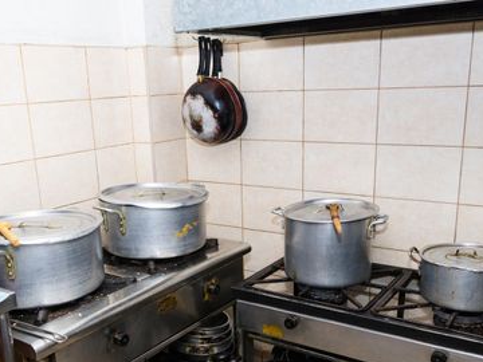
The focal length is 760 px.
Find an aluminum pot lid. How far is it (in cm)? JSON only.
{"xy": [39, 227], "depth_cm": 239.0}
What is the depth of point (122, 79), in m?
3.100
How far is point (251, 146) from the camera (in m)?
3.124
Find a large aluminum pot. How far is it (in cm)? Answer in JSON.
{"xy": [40, 256], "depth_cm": 223.4}
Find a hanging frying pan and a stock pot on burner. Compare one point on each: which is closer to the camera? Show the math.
Hanging frying pan: at (208, 103), depth ≈ 295.6 cm
Stock pot on burner: at (467, 275), depth ≈ 229.0 cm
Comparison: 229.0 < 295.6
Answer: stock pot on burner
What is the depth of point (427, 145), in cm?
269.4
